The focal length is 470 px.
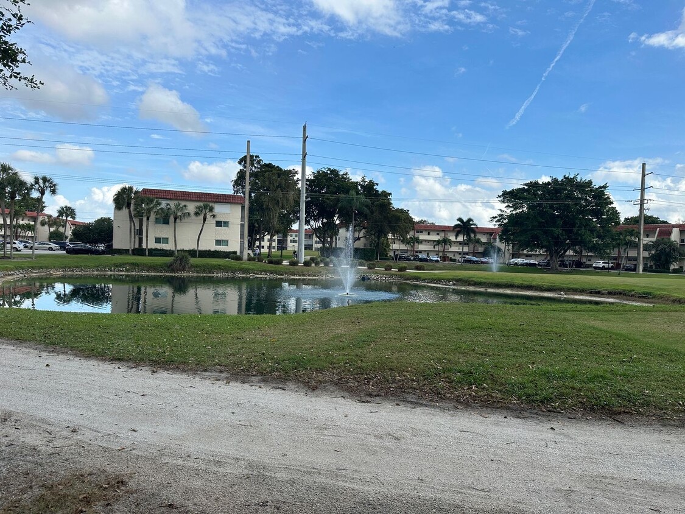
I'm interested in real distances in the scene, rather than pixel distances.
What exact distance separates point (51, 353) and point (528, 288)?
1406 inches

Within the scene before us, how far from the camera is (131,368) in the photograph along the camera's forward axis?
838cm

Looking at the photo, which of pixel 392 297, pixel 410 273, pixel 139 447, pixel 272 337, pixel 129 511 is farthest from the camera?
pixel 410 273

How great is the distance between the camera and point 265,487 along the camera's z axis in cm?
431

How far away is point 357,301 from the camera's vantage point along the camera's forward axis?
25.3 metres

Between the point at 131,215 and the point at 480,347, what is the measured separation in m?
63.7

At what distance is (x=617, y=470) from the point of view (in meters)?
4.92

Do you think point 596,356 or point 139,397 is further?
point 596,356

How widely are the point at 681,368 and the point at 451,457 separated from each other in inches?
235

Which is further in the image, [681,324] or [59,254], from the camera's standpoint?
[59,254]

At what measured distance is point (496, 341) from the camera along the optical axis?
999 cm

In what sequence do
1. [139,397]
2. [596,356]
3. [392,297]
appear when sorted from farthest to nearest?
1. [392,297]
2. [596,356]
3. [139,397]

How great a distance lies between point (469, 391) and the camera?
24.2ft

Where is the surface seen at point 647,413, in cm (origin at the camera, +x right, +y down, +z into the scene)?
(432, 222, 667)

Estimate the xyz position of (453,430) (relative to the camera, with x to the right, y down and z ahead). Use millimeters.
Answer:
(1397, 2183, 5941)

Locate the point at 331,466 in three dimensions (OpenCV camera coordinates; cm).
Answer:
(-11, 212, 478)

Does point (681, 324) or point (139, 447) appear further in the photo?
point (681, 324)

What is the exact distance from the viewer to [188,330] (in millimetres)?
11805

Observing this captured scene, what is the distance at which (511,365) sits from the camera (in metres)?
8.39

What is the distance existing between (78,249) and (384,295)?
50.1 metres

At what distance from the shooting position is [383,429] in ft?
19.3

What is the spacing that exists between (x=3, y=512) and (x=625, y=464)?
5.90 meters

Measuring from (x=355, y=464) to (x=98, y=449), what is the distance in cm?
272
